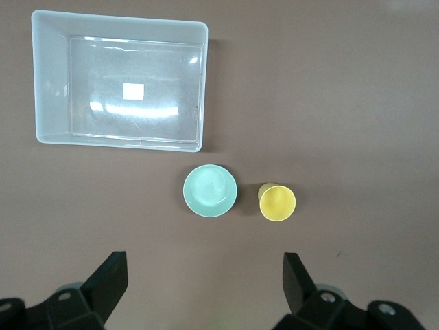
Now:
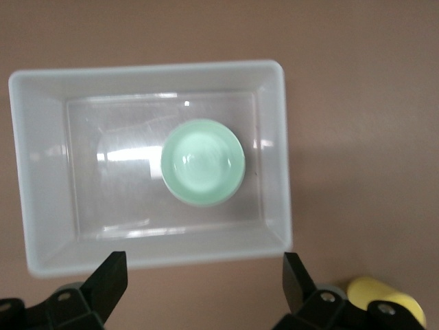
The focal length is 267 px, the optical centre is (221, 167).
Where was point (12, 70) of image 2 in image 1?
[34, 11]
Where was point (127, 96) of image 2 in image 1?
[112, 40]
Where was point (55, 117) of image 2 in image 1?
[61, 48]
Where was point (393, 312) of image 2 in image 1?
on the gripper
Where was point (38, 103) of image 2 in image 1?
[50, 35]
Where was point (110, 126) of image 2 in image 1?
[99, 60]
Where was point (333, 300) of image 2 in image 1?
on the gripper
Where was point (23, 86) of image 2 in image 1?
[41, 21]
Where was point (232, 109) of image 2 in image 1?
[185, 57]
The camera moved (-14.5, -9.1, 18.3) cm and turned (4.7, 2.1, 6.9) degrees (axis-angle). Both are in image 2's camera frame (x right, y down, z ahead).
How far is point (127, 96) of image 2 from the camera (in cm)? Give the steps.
In image 1: (112, 40)
Lens distortion: small
With the camera's turn undone = (112, 40) rotated by (-4.7, -2.1, -6.9) degrees = (91, 78)
Disparity in x = 91 - 127 = -36 px
Pixels from centre = 91 - 221 = -130 px
Depth = (focal length * move right - pixels from centre * move ahead) / disparity = (267 * (-14.5) - (-130) * 18.3) / (-36) = (-3871.5 - (-2379)) / (-36) = -1492.5 / (-36) = 41.5 cm
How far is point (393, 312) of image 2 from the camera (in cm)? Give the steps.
In image 1: it moves with the camera, so can't triangulate
Estimated depth: about 9.3 cm
